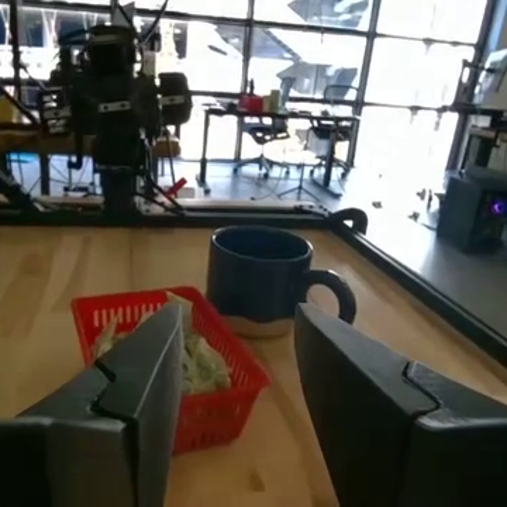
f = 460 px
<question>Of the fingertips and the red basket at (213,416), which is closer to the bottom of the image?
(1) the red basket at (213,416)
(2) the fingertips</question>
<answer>(1) the red basket at (213,416)</answer>
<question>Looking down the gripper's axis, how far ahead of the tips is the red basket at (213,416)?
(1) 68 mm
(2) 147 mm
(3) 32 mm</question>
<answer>(2) 147 mm</answer>
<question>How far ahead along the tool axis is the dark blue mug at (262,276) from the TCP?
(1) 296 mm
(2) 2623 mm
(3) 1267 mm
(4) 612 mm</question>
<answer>(1) 296 mm</answer>
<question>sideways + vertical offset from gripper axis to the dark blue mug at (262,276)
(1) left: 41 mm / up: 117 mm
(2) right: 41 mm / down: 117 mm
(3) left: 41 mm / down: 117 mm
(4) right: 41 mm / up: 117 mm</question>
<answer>(2) right: 41 mm / down: 117 mm</answer>
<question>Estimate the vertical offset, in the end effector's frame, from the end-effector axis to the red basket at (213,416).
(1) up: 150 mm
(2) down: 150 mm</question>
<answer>(2) down: 150 mm</answer>
